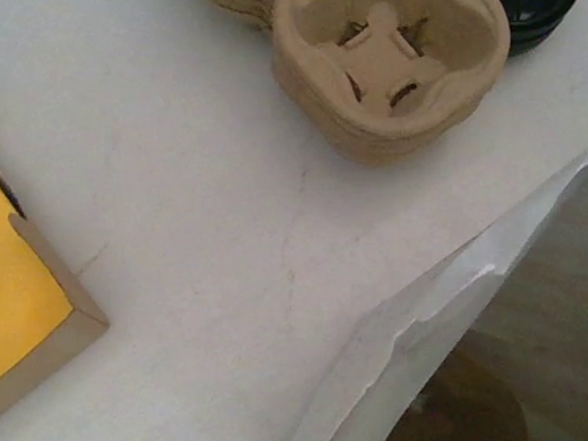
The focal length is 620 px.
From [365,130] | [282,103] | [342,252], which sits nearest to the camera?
[365,130]

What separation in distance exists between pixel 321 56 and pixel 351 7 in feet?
0.174

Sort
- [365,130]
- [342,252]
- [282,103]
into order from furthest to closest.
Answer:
[282,103] > [342,252] > [365,130]

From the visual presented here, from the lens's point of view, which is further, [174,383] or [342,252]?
[342,252]

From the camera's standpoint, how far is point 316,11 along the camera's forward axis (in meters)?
0.330

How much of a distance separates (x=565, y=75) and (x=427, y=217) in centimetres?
13.5

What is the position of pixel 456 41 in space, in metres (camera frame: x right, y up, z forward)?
(0.087, 0.095, 0.338)

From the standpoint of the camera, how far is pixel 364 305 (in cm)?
35.3

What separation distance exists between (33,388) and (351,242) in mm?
194

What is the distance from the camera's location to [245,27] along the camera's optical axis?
1.323 ft

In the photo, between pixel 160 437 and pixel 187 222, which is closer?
pixel 160 437

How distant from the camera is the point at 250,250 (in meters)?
0.360

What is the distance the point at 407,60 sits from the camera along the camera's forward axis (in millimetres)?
356

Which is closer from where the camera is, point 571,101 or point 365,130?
point 365,130

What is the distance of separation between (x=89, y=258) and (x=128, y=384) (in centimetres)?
7.6

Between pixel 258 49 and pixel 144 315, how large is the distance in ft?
0.588

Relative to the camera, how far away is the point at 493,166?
381 millimetres

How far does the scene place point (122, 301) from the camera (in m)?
0.349

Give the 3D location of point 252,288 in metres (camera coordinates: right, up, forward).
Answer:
(-0.024, -0.039, 0.354)

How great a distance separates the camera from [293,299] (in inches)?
13.87

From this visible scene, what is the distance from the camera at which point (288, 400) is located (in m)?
0.336

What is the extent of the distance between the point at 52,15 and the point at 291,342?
0.254 m

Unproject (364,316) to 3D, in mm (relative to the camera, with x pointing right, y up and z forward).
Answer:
(40, -55, 351)
